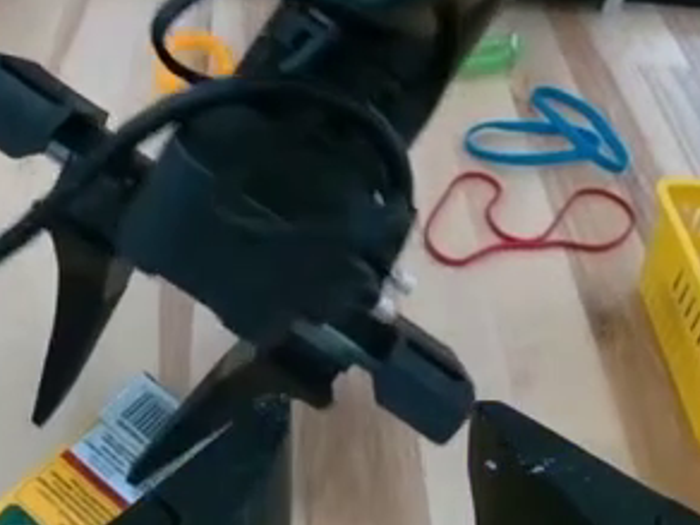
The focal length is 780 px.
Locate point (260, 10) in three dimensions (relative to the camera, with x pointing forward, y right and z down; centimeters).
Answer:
(48.4, -5.6, -15.5)

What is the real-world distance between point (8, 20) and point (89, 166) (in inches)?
10.96

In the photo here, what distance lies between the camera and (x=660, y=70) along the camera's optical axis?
1.674ft

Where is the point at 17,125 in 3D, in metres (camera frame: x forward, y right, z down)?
(0.220, -0.096, -0.039)

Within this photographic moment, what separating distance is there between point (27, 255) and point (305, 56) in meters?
0.182

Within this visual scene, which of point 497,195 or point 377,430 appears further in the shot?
point 497,195

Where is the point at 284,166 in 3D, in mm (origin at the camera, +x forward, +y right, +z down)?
(191, -16, -23)

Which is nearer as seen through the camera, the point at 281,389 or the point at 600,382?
the point at 281,389

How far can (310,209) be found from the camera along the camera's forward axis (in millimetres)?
184

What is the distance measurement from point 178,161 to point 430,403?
11.1cm

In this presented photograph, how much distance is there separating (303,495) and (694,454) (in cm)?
16.2

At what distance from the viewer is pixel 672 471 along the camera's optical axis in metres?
0.312

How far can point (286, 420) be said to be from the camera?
0.097 meters

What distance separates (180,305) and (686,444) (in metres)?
0.217

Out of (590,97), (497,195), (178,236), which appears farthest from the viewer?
(590,97)

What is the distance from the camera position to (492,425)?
0.314 ft

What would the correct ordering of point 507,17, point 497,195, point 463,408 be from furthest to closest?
point 507,17, point 497,195, point 463,408

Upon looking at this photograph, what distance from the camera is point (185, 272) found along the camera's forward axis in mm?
185

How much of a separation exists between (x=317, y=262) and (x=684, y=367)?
20.9 cm

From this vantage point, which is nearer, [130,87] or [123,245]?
[123,245]

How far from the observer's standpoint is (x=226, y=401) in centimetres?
25.2

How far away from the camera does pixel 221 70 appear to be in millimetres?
432

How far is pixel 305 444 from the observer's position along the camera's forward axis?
293 millimetres
